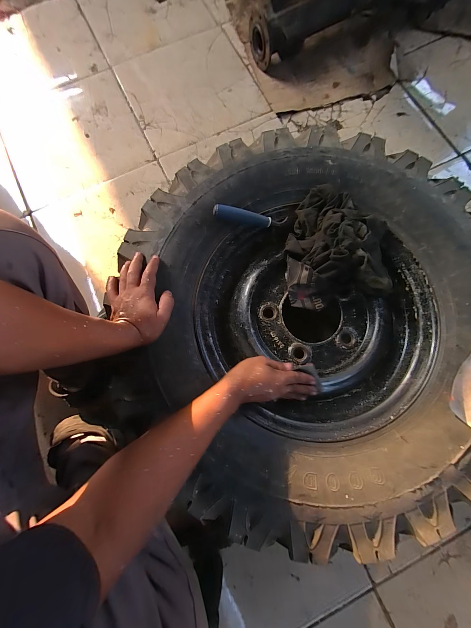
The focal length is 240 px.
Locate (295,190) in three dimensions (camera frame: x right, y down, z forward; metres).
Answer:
(0.119, -0.246, 0.472)

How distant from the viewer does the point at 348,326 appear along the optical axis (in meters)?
0.46

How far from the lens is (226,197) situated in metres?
0.45

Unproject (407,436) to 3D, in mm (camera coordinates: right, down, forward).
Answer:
(279, 199, 384)

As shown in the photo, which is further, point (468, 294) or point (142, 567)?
point (468, 294)

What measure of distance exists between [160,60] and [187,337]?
985 millimetres

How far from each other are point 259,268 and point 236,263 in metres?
0.06

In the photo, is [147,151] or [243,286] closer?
[243,286]

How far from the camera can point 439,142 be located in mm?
723

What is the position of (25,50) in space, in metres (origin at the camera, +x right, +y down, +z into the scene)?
(-0.747, -0.937, 0.844)

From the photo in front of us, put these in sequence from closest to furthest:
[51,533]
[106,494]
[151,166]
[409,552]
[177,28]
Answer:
[51,533] → [106,494] → [409,552] → [151,166] → [177,28]

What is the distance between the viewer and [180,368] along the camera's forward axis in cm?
40.3

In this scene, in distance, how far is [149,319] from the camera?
374mm

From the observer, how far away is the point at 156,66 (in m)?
0.79

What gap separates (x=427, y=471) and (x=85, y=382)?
0.62 meters

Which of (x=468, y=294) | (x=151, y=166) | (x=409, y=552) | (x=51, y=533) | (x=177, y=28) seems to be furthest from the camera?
(x=177, y=28)

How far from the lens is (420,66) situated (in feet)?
2.60

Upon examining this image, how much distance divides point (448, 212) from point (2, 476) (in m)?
0.78

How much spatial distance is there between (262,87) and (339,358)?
89.4 cm

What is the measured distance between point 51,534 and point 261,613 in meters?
0.59

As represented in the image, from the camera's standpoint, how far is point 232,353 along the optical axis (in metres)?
0.48

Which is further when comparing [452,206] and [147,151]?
[147,151]

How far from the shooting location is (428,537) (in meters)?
0.36
